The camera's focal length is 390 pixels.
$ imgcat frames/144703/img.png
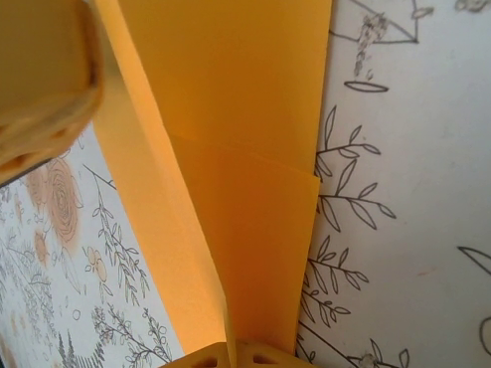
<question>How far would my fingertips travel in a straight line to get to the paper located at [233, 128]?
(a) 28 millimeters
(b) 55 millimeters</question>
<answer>b</answer>
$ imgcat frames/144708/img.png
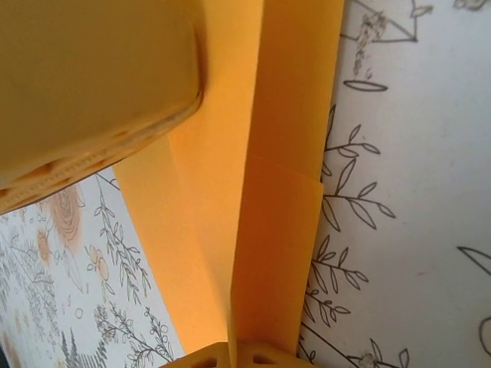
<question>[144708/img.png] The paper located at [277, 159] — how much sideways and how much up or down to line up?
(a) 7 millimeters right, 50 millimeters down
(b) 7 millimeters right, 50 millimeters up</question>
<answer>b</answer>
